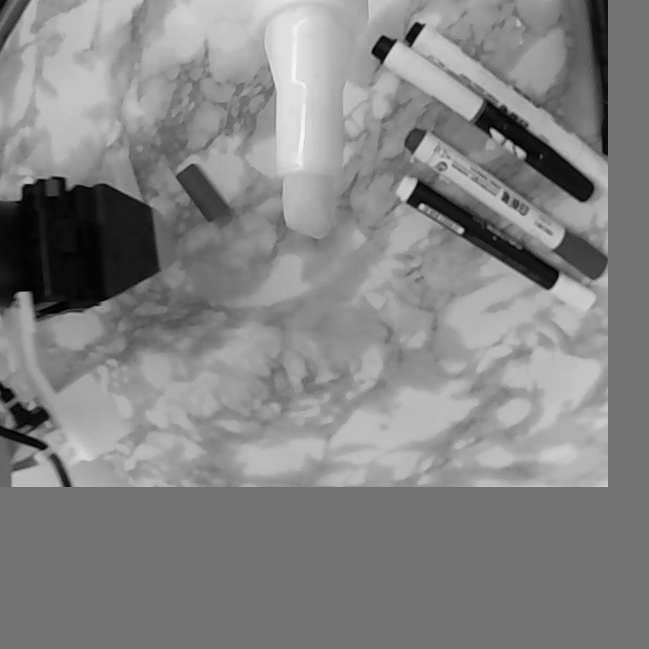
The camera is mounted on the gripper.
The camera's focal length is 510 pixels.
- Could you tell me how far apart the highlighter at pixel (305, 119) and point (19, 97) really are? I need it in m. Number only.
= 0.387
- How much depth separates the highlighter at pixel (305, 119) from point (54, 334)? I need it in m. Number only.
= 0.411
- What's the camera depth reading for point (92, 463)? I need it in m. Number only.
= 0.591
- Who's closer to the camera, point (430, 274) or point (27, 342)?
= point (27, 342)
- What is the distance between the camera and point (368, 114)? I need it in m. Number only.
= 0.280
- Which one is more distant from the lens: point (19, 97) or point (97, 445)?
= point (19, 97)
